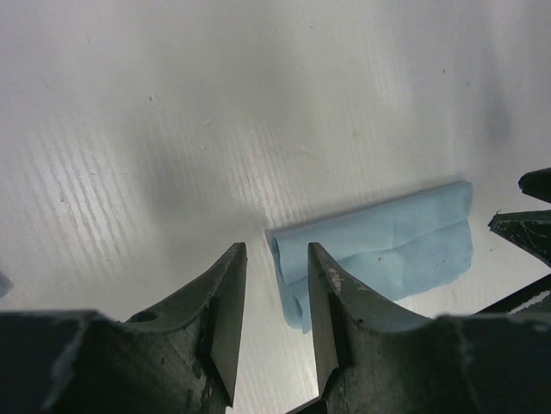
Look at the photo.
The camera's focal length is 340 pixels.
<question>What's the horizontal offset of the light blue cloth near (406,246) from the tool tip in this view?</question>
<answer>Right 8.2 centimetres.</answer>
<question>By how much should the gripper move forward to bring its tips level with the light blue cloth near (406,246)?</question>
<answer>~3.4 centimetres.</answer>
